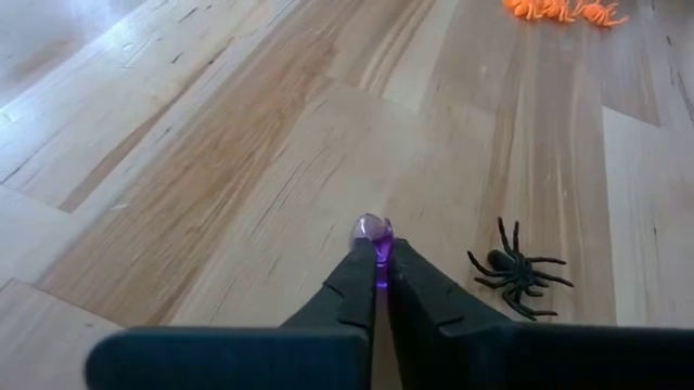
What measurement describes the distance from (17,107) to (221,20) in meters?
0.085

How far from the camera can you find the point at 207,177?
119mm

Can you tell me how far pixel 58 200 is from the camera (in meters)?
0.106

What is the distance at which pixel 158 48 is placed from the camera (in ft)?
0.475

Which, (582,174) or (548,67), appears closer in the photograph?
(582,174)

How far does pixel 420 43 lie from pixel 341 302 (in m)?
0.152

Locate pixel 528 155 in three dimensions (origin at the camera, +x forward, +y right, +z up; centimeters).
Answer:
(15.1, 7.8, 1.8)

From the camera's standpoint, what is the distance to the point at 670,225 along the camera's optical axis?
14.5 centimetres

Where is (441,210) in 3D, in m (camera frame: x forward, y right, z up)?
(0.129, 0.034, -0.005)

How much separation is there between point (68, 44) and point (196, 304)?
0.120 meters

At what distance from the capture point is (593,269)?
128 millimetres

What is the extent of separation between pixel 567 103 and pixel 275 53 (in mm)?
144

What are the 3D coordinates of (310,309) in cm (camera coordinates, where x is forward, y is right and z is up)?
(6.5, -0.7, -2.1)

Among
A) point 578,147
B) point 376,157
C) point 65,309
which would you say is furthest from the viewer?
point 578,147

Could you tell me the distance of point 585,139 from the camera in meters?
0.163

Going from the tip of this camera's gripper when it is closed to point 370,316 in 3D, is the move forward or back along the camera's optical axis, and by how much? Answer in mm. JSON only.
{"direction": "back", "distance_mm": 47}

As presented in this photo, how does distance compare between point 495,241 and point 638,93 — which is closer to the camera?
point 495,241

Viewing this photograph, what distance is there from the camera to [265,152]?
128mm

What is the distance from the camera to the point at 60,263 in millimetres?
97

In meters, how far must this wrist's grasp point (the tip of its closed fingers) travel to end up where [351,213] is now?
0.020

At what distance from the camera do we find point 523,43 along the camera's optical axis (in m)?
0.195

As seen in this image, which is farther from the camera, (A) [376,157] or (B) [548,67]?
(B) [548,67]

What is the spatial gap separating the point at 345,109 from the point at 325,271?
0.069 meters

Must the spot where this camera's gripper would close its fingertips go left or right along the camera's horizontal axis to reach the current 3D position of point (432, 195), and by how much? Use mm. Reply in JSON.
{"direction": "right", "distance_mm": 21}

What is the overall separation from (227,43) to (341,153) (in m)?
0.074

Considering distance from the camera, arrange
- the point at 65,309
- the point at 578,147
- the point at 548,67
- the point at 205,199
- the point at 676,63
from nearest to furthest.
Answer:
the point at 65,309, the point at 205,199, the point at 578,147, the point at 548,67, the point at 676,63

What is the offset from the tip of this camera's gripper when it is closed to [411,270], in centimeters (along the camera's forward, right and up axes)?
(-2.7, 0.5, 0.2)
